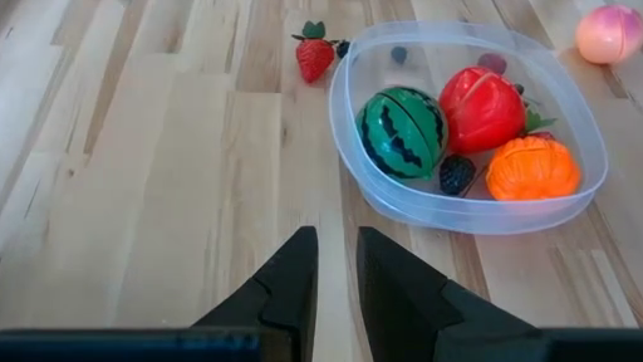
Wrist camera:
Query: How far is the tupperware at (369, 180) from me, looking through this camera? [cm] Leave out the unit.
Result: 26.3
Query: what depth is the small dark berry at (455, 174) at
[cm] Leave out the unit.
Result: 26.9
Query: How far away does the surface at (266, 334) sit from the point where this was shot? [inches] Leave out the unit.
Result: 1.5
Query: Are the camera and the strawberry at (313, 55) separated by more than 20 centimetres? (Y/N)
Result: Y
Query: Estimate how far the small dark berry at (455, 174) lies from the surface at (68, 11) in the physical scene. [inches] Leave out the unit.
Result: 14.7
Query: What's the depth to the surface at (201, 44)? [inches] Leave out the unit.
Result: 14.1
